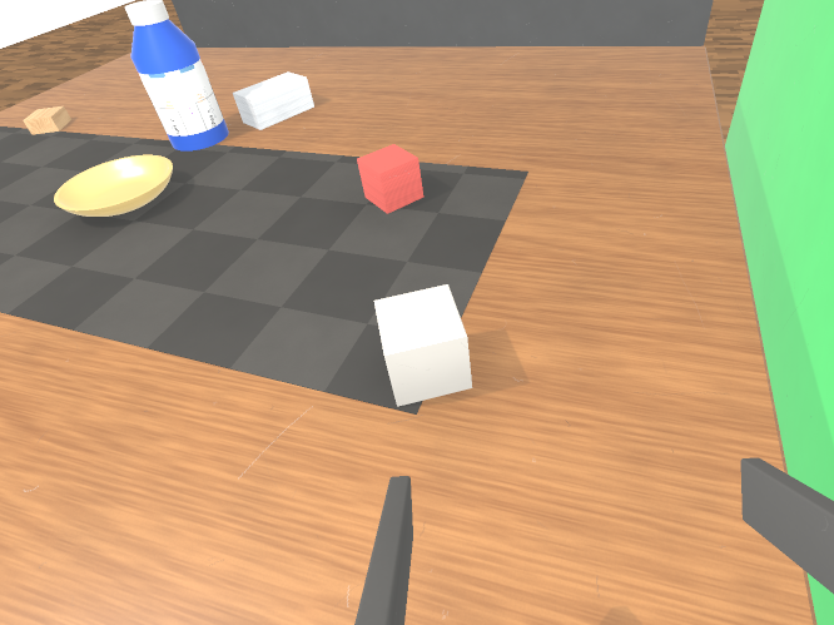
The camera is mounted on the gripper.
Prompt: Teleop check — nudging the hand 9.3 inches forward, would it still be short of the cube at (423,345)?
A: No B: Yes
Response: A

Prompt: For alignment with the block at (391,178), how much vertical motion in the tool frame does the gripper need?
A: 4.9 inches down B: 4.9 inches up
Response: B

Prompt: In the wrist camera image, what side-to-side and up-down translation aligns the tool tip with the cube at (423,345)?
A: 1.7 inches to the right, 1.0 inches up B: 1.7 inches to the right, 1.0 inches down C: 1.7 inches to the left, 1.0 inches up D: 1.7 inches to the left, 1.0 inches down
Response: C

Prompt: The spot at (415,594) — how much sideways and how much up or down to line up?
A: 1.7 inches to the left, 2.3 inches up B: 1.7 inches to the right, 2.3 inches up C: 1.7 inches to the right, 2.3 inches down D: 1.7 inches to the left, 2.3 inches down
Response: D

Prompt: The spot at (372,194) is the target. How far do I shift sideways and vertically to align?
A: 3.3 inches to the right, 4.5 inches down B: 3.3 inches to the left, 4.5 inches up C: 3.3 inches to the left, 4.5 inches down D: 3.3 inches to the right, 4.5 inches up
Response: B

